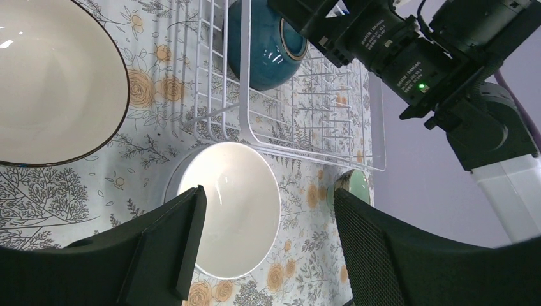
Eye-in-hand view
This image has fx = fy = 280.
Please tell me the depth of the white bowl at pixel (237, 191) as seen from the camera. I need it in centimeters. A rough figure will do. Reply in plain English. About 29 centimeters.
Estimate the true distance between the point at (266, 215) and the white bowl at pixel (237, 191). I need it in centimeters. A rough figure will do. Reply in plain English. Approximately 4 centimeters.
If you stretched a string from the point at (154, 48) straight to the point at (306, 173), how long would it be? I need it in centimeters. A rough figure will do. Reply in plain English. The distance is about 33 centimeters.
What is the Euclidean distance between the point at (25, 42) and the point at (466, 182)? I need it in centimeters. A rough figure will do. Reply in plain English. I get 92 centimeters.
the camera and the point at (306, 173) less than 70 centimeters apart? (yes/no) yes
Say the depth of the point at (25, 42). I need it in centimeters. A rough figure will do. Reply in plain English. It's roughly 21 centimeters from the lens.
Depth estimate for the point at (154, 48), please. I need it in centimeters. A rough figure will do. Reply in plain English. Looks like 29 centimeters.
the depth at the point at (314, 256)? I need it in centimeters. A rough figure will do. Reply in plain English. Depth: 52 centimeters.
